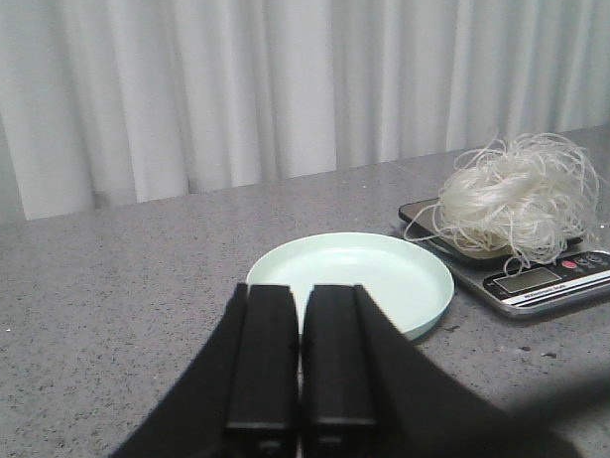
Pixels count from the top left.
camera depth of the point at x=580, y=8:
86.5 centimeters
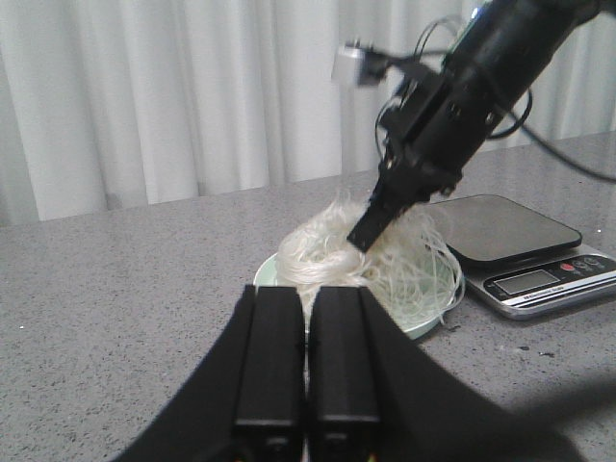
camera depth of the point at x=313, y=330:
10.1 centimeters
